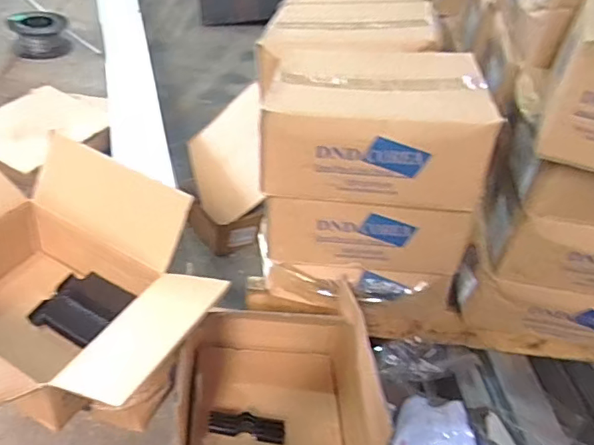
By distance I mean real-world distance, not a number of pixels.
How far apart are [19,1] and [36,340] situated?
1.951 metres

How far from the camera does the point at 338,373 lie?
997 millimetres

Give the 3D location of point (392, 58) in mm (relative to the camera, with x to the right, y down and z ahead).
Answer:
(149, -265, 944)

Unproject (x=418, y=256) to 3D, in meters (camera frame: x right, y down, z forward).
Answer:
(0.188, 0.060, 0.887)

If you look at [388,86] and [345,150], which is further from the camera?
[388,86]

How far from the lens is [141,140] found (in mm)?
1274

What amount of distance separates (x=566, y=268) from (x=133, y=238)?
0.685 meters

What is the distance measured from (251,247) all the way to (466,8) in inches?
29.98

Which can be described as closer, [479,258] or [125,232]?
[125,232]

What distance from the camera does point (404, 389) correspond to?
101.3 cm

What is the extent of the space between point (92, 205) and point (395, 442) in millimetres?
642

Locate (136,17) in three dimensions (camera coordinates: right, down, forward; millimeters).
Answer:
(-586, -726, 1932)

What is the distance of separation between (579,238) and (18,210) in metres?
0.948

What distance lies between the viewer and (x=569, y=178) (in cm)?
78.9

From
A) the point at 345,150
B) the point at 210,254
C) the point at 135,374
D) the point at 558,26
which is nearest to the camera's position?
the point at 135,374

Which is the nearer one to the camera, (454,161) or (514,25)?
(454,161)

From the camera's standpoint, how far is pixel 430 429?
2.799 ft

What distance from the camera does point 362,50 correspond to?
3.184ft

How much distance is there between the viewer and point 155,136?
1.307 m

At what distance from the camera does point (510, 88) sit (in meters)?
0.963

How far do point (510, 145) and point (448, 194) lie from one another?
0.203m

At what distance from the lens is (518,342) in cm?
105.7

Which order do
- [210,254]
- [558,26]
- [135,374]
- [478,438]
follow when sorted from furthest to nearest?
[210,254] > [558,26] > [478,438] > [135,374]
